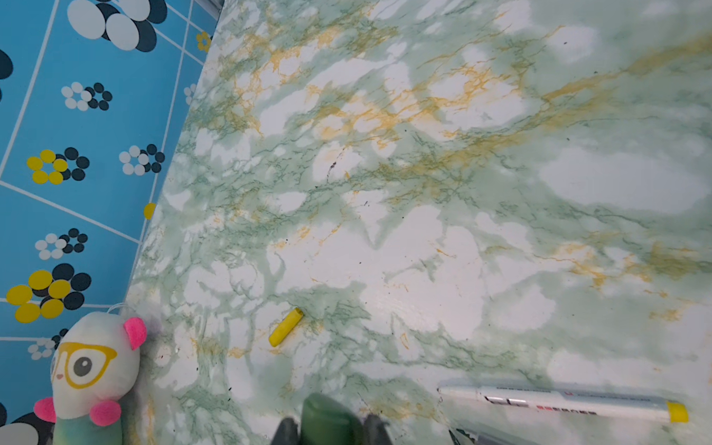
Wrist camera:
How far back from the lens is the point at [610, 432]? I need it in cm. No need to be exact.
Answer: It's about 21 cm away.
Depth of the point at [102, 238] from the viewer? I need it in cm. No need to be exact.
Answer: Looks like 51 cm.
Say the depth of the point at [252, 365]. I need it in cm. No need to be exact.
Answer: Estimated at 34 cm.
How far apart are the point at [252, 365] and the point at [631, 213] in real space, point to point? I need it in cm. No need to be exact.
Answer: About 32 cm.
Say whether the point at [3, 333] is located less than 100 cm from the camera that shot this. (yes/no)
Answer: yes
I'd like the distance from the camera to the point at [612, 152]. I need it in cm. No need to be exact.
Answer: Approximately 25 cm.
